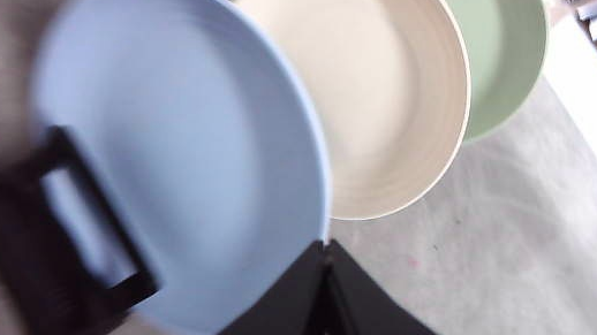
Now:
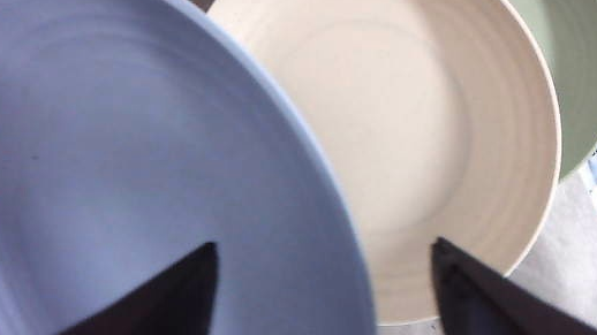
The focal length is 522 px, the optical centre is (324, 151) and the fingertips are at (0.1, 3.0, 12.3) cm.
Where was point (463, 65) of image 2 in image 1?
[408, 23]
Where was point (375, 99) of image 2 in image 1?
[351, 56]
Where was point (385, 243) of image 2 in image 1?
[372, 162]
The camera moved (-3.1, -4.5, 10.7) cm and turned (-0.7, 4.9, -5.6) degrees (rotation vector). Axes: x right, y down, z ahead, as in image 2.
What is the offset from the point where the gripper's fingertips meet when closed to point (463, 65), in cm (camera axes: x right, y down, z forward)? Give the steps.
Same point in image 1: (408, 23)
Lens distortion: small
With the camera's turn undone = (408, 23) rotated by (0.7, -4.9, 5.6) degrees = (375, 24)
Shift in x = 375 − 463 = -88 px
Pixels from centre = 375 − 324 = 51 px
Depth = (focal length × move right − pixels from centre × move ahead) / shift = (522 × (-3.1) − 51 × 10.7) / (-88) = (-1618.2 − 545.7) / (-88) = -2163.9 / (-88) = 24.6 cm
Right of the camera = (x − centre x) × depth / focal length = (463 − 324) × 24.6 / 522 = 6.6 cm
Down from the camera = (y − centre y) × depth / focal length = (65 − 151) × 24.6 / 522 = -4.1 cm
Offset = (right, down, depth) − fingertips = (6.6, -4.1, 24.6) − (0.1, 3.0, 12.3) = (6.5, -7.1, 12.3) cm
Between the fingers? no
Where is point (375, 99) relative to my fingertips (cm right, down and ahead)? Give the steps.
Same point in image 1: (351, 56)
Lens distortion: small
With the camera's turn undone = (351, 56) rotated by (0.7, -4.9, 5.6) degrees = (316, 50)
Shift in x = 316 − 375 = -59 px
Pixels from centre = 316 − 324 = -8 px
Depth = (focal length × move right − pixels from centre × move ahead) / shift = (522 × (-3.1) − (-8) × 10.7) / (-59) = (-1618.2 − (-85.6)) / (-59) = -1532.6 / (-59) = 26.0 cm
Right of the camera = (x − centre x) × depth / focal length = (375 − 324) × 26.0 / 522 = 2.5 cm
Down from the camera = (y − centre y) × depth / focal length = (99 − 151) × 26.0 / 522 = -2.6 cm
Offset = (right, down, depth) − fingertips = (2.5, -2.6, 26.0) − (0.1, 3.0, 12.3) = (2.4, -5.6, 13.7) cm
Between the fingers? no
